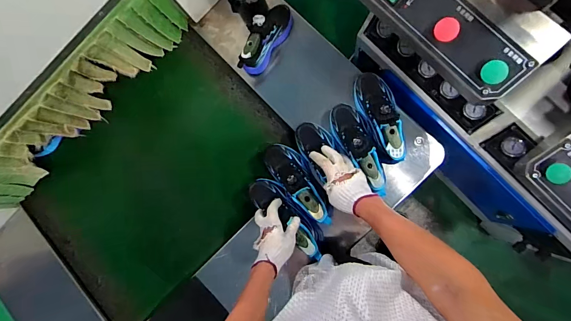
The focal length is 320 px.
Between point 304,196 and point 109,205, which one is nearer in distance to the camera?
point 304,196

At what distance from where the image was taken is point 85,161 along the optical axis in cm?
101.6

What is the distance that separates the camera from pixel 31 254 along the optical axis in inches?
38.78

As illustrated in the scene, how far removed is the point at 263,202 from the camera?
2.658ft

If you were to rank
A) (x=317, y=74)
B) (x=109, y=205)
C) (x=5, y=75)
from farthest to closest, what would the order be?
(x=109, y=205) → (x=317, y=74) → (x=5, y=75)

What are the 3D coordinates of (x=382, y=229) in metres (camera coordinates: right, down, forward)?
(0.171, 0.121, 0.558)

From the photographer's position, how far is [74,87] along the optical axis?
0.832 m

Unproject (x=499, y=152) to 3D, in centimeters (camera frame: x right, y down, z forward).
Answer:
(55.6, -2.0, 82.2)

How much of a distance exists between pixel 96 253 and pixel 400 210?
1.203 metres

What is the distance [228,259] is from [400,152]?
51.3cm

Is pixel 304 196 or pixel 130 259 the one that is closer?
pixel 304 196

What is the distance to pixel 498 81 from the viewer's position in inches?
21.55

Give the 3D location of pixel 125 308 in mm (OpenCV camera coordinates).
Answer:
(-477, 439, 942)

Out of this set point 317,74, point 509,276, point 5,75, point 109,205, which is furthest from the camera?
point 509,276

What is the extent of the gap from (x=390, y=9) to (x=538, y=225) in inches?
28.72

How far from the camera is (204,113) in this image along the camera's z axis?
980 mm

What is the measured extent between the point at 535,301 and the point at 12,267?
74.70 inches

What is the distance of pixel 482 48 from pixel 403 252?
381 mm

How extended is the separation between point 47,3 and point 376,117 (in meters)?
0.729

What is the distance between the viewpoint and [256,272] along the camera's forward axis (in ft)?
2.018

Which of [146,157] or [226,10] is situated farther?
[146,157]

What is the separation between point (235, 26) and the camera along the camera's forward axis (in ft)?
3.026

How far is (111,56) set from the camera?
0.828 m
